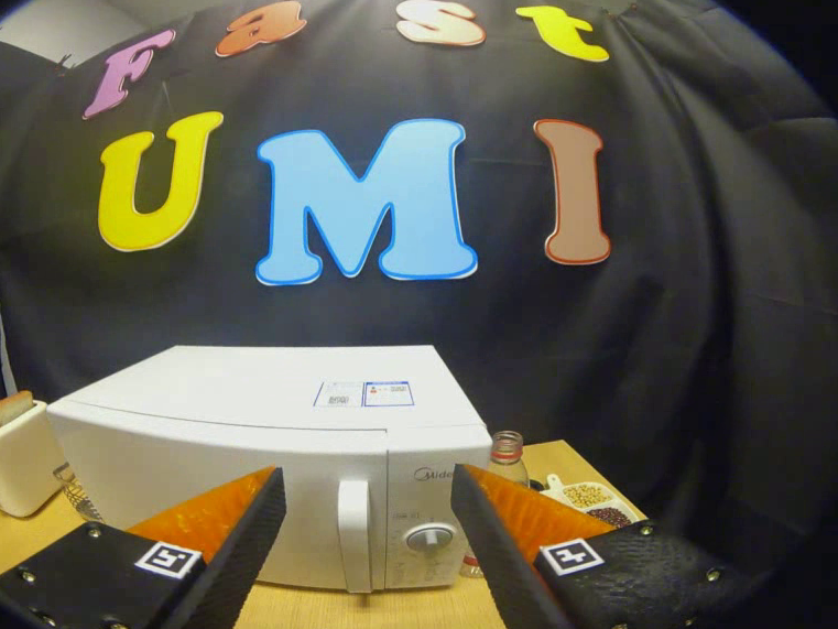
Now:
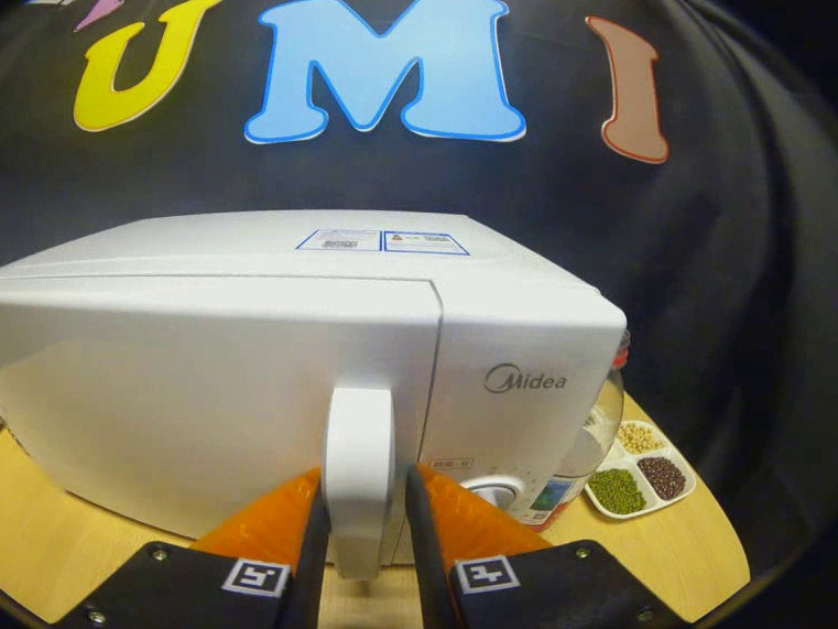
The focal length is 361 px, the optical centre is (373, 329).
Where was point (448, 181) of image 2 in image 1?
[420, 310]
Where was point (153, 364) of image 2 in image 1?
[246, 470]
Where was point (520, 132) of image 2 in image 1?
[473, 267]
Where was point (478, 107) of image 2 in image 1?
[439, 248]
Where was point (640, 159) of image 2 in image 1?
[582, 263]
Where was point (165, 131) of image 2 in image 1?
[188, 263]
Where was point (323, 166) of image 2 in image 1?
[322, 304]
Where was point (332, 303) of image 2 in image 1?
[341, 443]
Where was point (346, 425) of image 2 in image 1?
[351, 497]
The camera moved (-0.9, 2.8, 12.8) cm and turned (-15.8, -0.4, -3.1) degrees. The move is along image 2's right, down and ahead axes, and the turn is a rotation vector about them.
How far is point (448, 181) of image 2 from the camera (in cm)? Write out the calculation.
In image 1: (420, 310)
Lens distortion: too large to triangulate
Estimated depth ≈ 40.4 cm
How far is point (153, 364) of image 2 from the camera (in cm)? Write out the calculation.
In image 1: (246, 470)
Lens distortion: too large to triangulate
Estimated depth ≈ 11.3 cm
